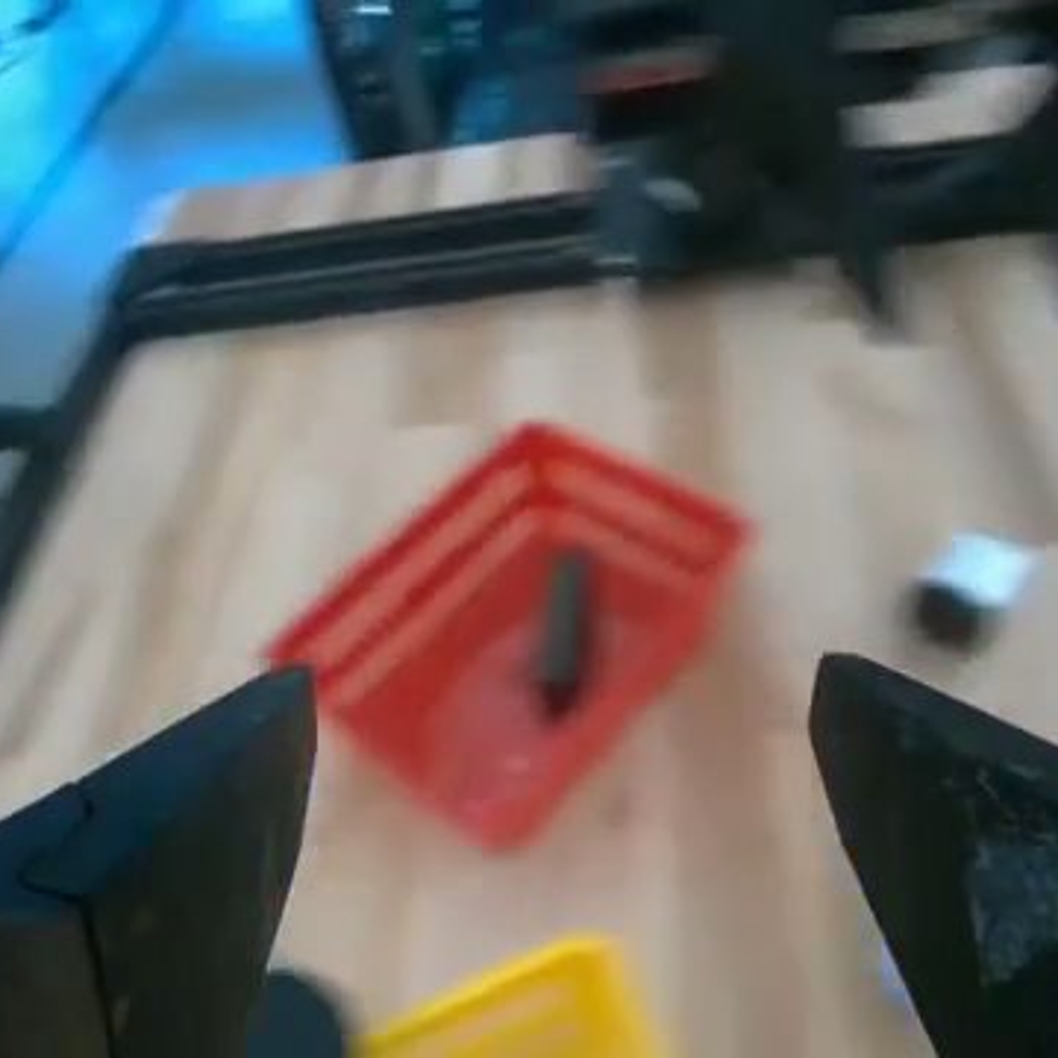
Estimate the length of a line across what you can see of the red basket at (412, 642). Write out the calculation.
Actual size ≈ 15.2 cm
Edges: (380, 762), (645, 470)
Size in the image = √((645 - 380)² + (762 - 470)²) = 394 px
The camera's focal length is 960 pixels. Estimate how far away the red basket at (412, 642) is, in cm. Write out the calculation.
Depth = focal length × actual size / size in the image = 960 × 15.2 / 394 = 37.0 cm
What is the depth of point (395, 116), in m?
2.131
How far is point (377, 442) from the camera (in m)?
0.497
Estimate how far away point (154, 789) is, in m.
0.072
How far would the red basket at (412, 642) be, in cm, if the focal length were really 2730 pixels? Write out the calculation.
Depth = focal length × actual size / size in the image = 2730 × 15.2 / 394 = 105.3 cm
